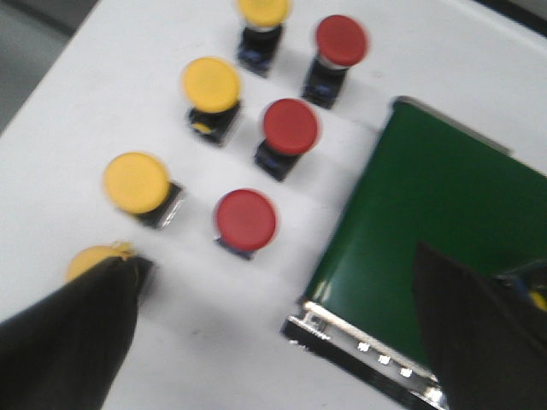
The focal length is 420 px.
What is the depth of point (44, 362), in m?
0.067
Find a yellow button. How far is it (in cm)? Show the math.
Position in the image: (209, 79)
Opposite edges: (183, 85), (239, 85)
Apparent size = 239 - 183 = 56 px
Actual size ≈ 3.6 cm
Depth = focal length * actual size / apparent size = 420 * 3.6 / 56 = 27.0 cm
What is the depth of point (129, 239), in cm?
31.2
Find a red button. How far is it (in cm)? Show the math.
Position in the image: (245, 218)
Opposite edges: (245, 189), (245, 251)
Apparent size = 251 - 189 = 62 px
Actual size ≈ 3.7 cm
Depth = focal length * actual size / apparent size = 420 * 3.7 / 62 = 25.1 cm
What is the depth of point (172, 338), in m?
0.300
